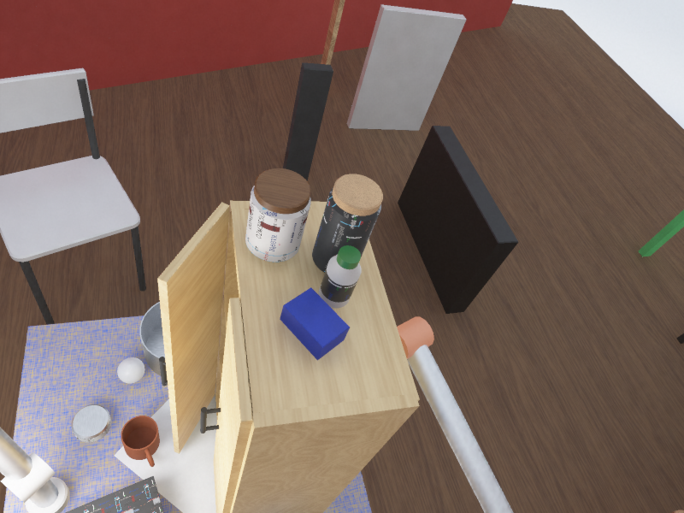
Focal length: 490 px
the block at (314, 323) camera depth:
25 inches.
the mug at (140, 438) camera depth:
48 inches.
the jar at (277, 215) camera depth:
25 inches.
